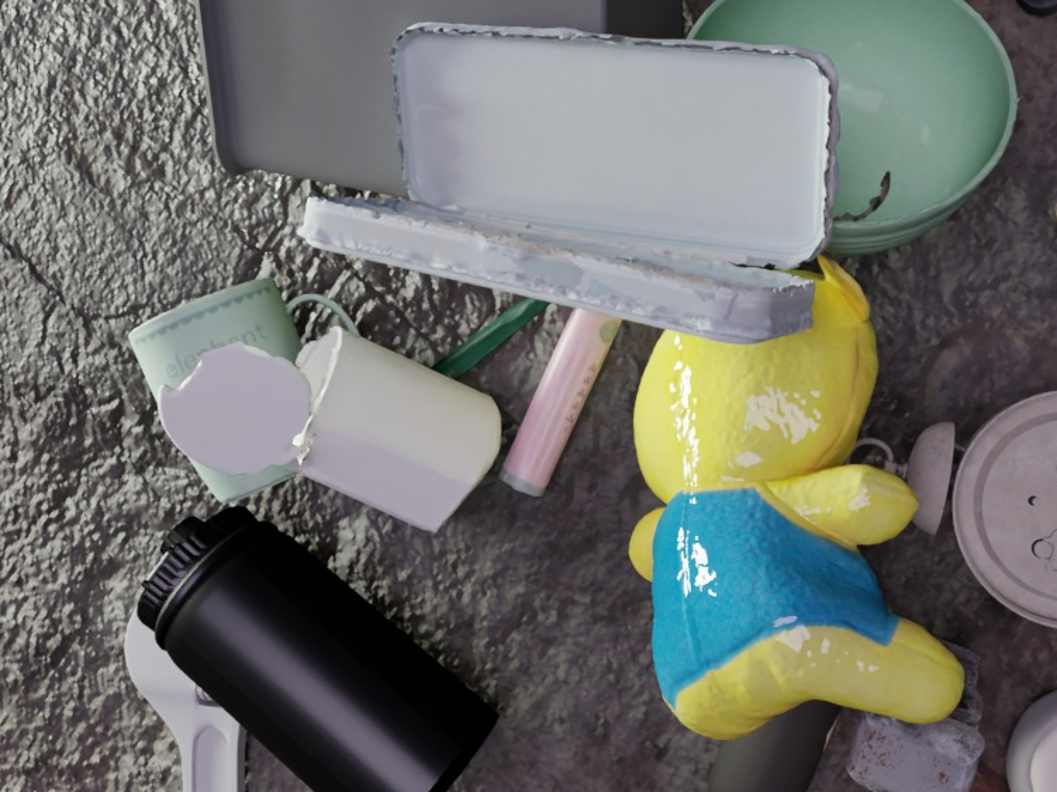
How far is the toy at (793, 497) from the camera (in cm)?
55.7
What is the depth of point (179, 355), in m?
0.656
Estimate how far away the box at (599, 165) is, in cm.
52.6
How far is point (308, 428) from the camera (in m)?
0.592
